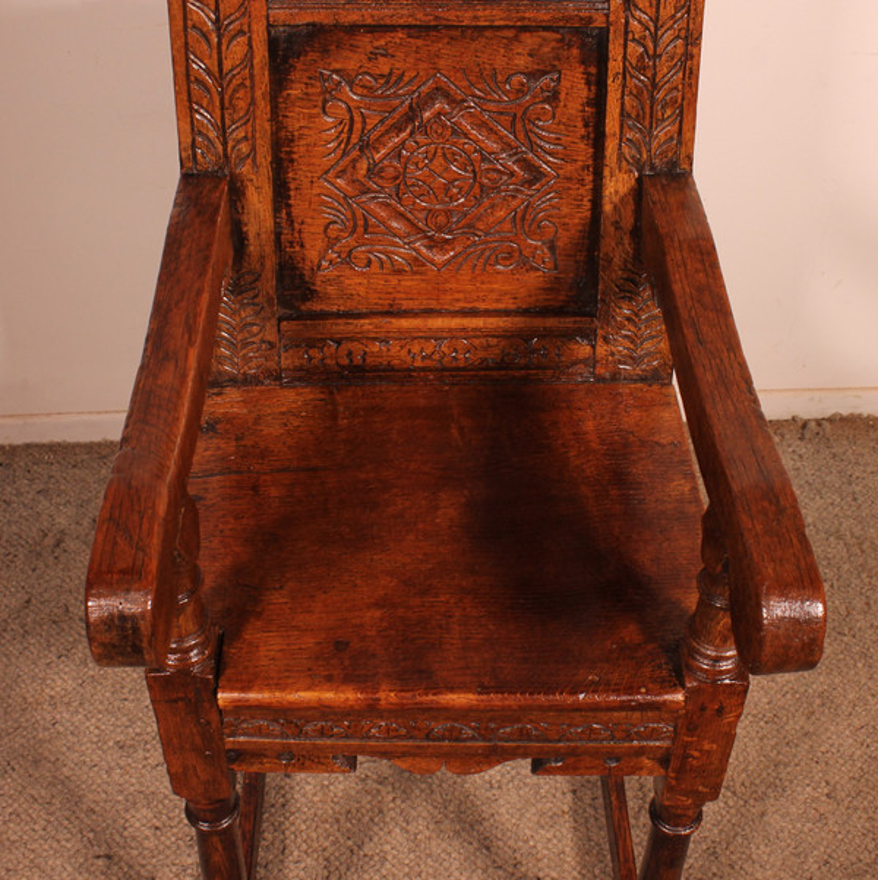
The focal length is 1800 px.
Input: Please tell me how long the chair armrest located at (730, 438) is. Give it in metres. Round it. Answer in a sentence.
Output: It's about 0.5 m long.
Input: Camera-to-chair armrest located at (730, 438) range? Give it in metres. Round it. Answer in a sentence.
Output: I'd say 1.6 m.
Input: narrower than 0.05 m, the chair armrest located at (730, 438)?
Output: nope
